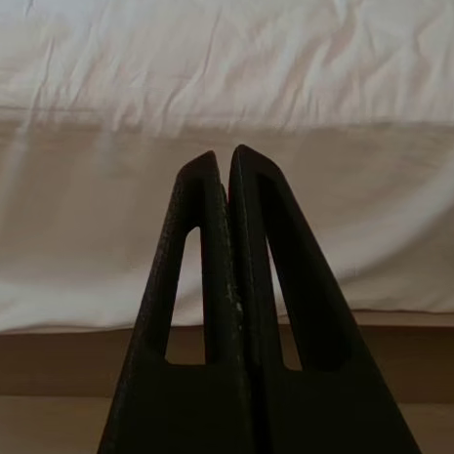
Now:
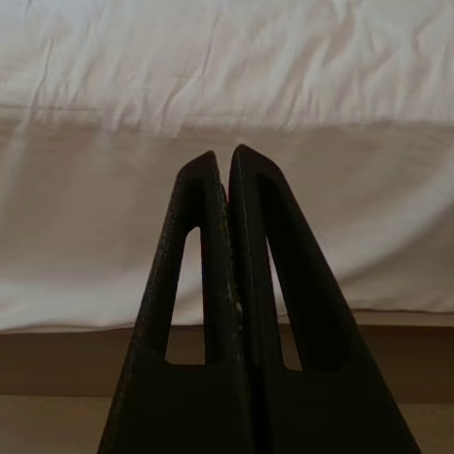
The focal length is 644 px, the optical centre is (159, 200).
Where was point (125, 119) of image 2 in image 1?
[126, 120]
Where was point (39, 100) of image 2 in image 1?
[40, 101]
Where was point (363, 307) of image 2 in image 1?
[363, 307]
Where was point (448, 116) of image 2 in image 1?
[448, 117]
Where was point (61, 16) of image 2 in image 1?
[62, 17]
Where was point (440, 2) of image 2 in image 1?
[441, 3]
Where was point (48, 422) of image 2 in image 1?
[50, 422]
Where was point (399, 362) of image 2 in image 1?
[401, 363]
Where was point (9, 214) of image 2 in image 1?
[10, 215]
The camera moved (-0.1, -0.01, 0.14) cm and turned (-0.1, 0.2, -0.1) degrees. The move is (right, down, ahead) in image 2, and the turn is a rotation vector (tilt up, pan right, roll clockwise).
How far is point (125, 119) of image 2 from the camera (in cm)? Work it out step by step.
Same point in image 1: (126, 120)
Lens distortion: small
With the camera's turn undone = (126, 120) rotated by (0.1, -0.2, 0.1) degrees = (124, 119)
Parallax in x = 124 − 125 = -1 px, too small to triangulate
Estimated depth ≈ 52.4 cm
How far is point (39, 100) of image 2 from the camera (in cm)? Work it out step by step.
Same point in image 1: (40, 101)
Lens distortion: small
With the camera's turn undone = (40, 101) rotated by (0.1, -0.2, 0.1) degrees = (38, 100)
Parallax in x = 38 − 39 = -1 px, too small to triangulate
Estimated depth ≈ 51.9 cm
